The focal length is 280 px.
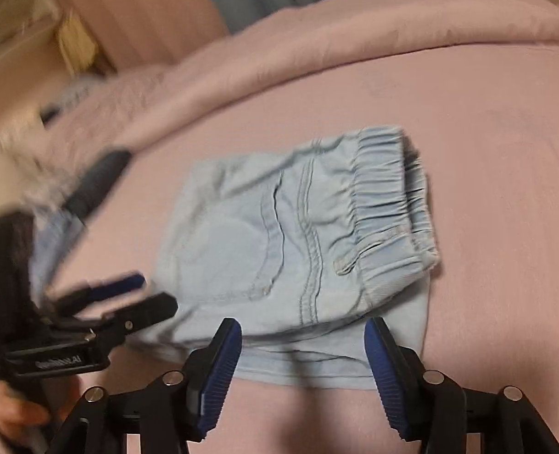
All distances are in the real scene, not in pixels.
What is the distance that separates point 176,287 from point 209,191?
3.83 inches

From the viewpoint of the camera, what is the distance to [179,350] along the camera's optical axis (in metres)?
0.175

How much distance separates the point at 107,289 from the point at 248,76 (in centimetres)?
49.7

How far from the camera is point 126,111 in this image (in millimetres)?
937

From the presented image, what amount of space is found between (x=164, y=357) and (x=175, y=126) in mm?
600

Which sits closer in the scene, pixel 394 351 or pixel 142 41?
pixel 394 351

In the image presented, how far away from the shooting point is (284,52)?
1.545 ft

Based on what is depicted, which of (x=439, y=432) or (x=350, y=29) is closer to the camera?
(x=439, y=432)

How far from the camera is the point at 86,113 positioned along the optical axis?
0.894 meters

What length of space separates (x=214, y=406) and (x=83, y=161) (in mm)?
1052

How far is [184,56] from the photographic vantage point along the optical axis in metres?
1.215

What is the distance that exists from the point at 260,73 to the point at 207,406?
22.58 inches

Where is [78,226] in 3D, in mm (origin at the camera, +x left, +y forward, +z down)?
(491, 558, -12)

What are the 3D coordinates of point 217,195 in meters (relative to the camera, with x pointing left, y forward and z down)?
(0.056, 0.252, -0.029)

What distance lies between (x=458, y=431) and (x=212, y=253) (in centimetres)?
18.7

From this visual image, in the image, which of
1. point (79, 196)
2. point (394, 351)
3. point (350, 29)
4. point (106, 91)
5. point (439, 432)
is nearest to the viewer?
point (439, 432)

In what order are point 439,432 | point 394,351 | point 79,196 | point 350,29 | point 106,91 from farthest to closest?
point 106,91 → point 79,196 → point 350,29 → point 394,351 → point 439,432

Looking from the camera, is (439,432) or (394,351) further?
(394,351)

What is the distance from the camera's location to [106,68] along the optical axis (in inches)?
47.88

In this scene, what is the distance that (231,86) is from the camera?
1.779 feet

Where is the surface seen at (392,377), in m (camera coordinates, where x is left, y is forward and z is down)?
(-0.034, 0.072, 0.046)

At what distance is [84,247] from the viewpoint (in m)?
0.451

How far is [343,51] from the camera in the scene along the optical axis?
428 millimetres
